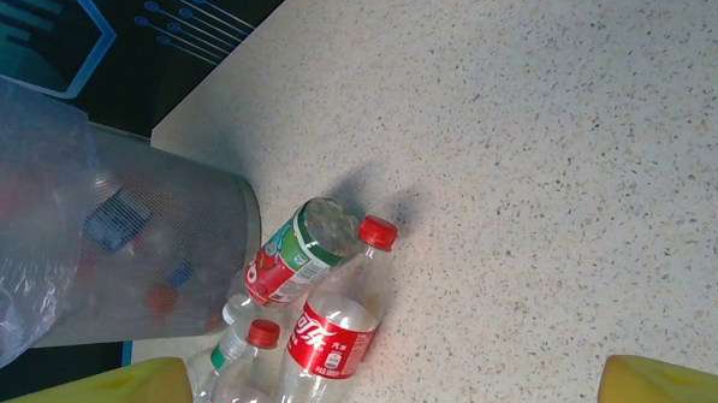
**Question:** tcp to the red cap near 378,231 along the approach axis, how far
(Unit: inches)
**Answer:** About 9.9 inches, forward only.

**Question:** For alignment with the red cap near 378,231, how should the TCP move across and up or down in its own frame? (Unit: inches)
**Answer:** You'd move 0.4 inches left and 4.3 inches down.

